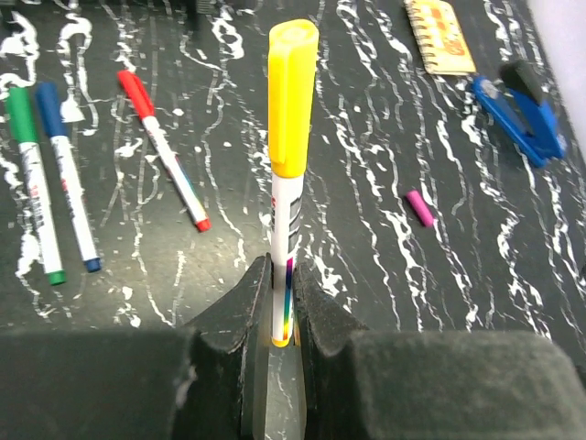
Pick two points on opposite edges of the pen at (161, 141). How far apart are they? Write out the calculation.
Physical size ≈ 14.2 cm
Edge pixels: (124, 70), (207, 228)
Apparent size = √((207 − 124)² + (228 − 70)²) = 178 px
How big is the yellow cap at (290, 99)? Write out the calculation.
Physical size ≈ 4.1 cm
Edge pixels: (287, 177), (294, 20)
Apparent size = √((294 − 287)² + (177 − 20)²) = 157 px
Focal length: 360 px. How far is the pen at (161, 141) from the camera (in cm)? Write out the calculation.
Distance = focal length × physical size ÷ apparent size = 360 × 14.2 ÷ 178 = 28.7 cm
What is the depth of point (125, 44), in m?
0.300
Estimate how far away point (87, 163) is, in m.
0.267
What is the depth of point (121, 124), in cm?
28.4
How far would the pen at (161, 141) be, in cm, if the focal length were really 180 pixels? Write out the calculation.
Distance = focal length × physical size ÷ apparent size = 180 × 14.2 ÷ 178 = 14.4 cm
